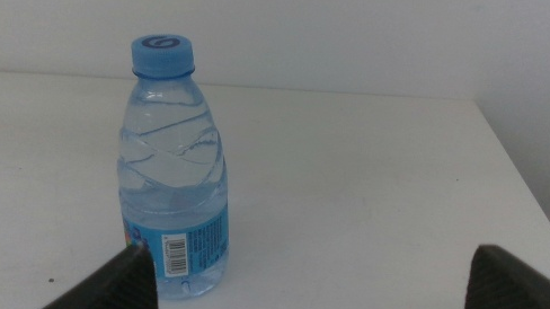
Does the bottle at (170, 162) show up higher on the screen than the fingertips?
Yep.
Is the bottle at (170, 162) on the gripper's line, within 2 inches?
Nope.
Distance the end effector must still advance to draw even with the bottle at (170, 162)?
Around 0.165 meters.
